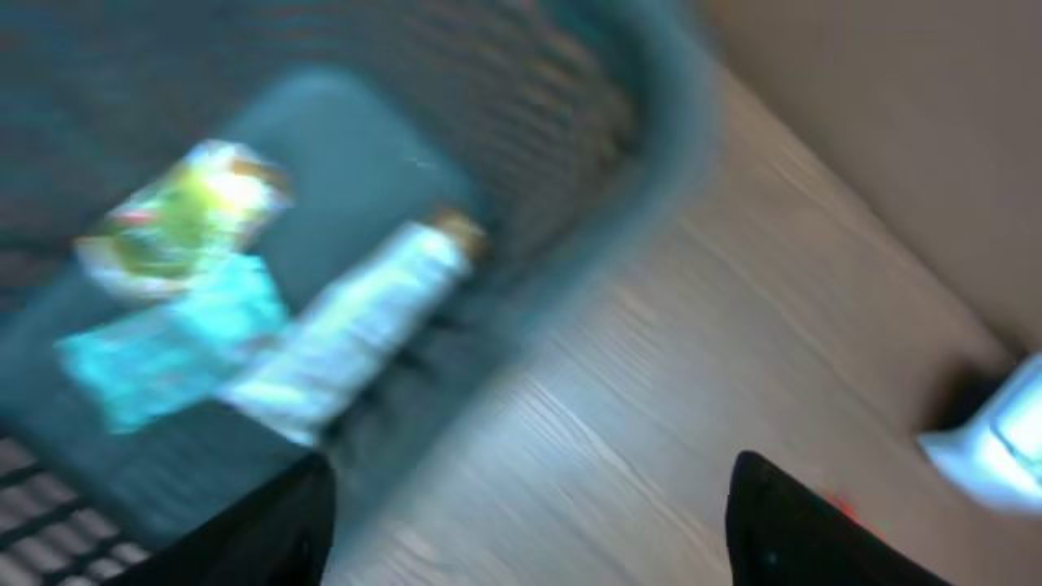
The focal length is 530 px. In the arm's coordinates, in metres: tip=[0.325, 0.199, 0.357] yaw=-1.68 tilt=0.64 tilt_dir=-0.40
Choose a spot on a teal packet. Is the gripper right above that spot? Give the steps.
Teal packet: pixel (153, 363)
Going straight down, the gripper lands at: (429, 397)
Offset right in the picture: about -0.195 m
Offset up in the picture: about 0.023 m
Picture right, in the arm's axes = (cos(yaw), sin(yaw)) = (cos(-1.68), sin(-1.68)) = (-0.109, -0.994)
Picture up, in the arm's axes = (-sin(yaw), cos(yaw)) = (0.994, -0.109)
Move = offset right * picture right + offset up * picture up = -0.195 * (-0.109, -0.994) + 0.023 * (0.994, -0.109) = (0.044, 0.191) m
Goal = tip + move = (0.325, 0.199) + (0.044, 0.191) = (0.369, 0.390) m
Length of the move = sqrt(0.044^2 + 0.191^2) = 0.196 m
Lined up (within 0.02 m)? 0.196 >= 0.02, so no
